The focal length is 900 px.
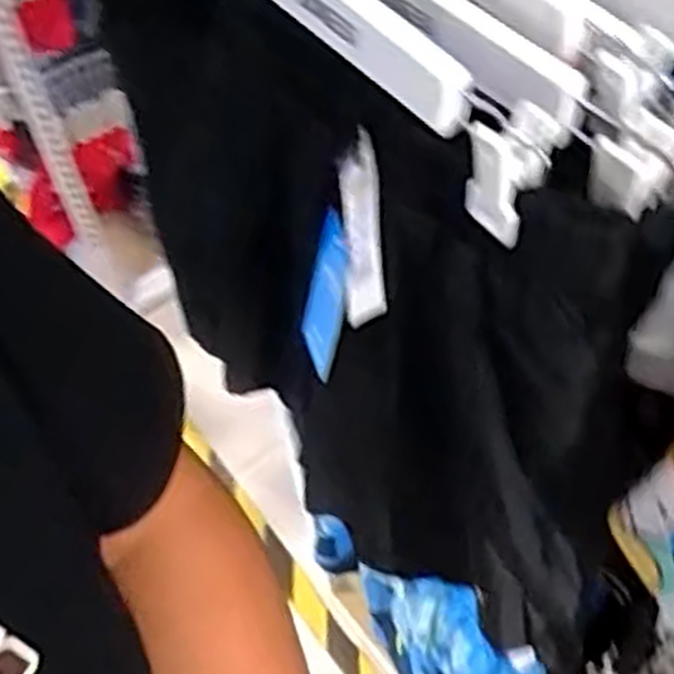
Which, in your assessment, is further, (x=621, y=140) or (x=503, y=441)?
(x=503, y=441)

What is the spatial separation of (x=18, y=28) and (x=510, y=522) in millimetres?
1334

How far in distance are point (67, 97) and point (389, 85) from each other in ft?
4.92

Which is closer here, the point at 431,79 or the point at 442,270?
the point at 431,79

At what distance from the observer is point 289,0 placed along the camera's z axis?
0.42 m

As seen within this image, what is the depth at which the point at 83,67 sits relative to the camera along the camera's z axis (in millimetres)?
1707

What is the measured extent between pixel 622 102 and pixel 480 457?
0.634 ft

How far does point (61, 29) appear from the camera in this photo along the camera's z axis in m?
1.58

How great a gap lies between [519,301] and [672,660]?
0.57 meters

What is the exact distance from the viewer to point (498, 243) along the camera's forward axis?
379mm

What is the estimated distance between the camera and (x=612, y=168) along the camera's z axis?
1.205 feet

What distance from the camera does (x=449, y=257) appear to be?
42.2 cm

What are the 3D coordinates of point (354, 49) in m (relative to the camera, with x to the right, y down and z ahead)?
(0.008, -0.125, 0.391)

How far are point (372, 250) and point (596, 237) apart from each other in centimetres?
12.5

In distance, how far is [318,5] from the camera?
1.309 feet

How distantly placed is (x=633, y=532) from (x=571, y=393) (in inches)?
3.39

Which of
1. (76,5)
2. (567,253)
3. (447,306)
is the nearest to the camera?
(567,253)

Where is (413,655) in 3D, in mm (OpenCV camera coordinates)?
(102, 422, 1196)

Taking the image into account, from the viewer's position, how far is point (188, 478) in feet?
1.42

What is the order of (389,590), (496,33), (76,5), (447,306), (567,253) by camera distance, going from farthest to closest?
(76,5) → (389,590) → (447,306) → (496,33) → (567,253)

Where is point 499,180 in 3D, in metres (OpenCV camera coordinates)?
(0.063, -0.060, 0.347)

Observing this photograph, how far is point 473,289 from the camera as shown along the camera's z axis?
41.4 centimetres

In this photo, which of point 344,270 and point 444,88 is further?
point 344,270
